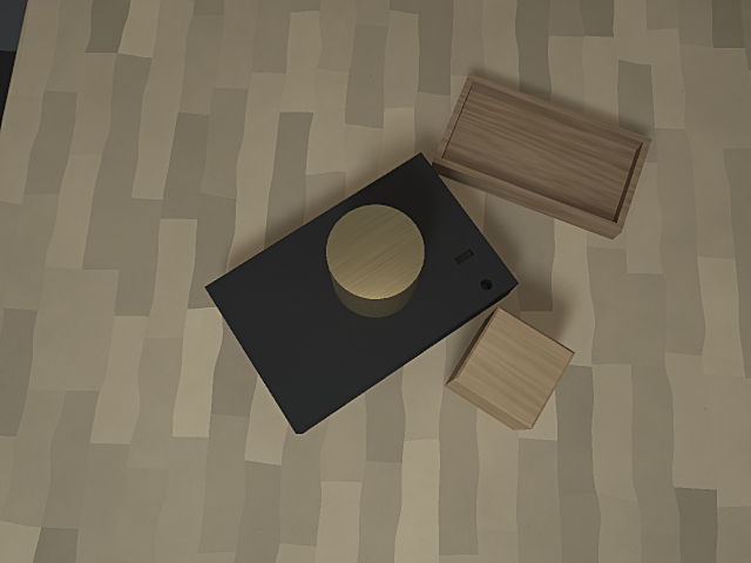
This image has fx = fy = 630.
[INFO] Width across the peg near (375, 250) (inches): 2.0
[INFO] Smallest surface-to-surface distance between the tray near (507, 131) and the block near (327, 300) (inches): 0.3
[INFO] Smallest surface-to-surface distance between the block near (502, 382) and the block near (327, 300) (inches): 0.2
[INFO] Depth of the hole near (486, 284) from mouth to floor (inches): 0.5
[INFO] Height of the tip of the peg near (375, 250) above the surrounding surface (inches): 2.0
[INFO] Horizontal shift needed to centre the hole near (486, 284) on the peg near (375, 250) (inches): 2.6
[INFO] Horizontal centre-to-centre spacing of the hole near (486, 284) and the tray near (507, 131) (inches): 4.2
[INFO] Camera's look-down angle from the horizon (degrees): 76
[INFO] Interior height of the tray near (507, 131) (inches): 0.4
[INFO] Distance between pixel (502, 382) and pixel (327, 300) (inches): 4.4
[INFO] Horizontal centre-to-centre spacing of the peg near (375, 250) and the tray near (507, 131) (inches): 5.7
